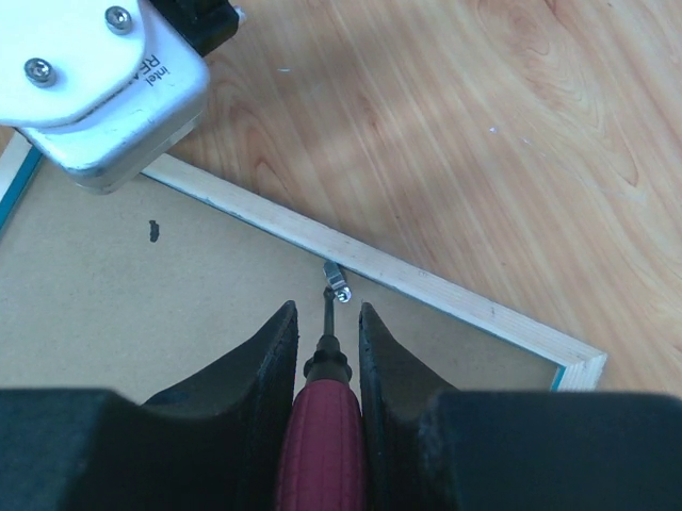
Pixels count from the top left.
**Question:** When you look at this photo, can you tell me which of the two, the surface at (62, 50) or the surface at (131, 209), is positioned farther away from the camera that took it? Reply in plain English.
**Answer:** The surface at (131, 209) is further.

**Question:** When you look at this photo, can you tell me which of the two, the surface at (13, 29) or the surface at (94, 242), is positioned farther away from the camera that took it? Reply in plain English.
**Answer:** The surface at (94, 242) is further.

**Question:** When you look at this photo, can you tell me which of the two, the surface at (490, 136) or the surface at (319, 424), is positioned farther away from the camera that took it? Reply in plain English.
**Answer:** The surface at (490, 136) is further.

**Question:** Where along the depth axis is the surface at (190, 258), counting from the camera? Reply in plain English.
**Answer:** 0.253 metres from the camera.

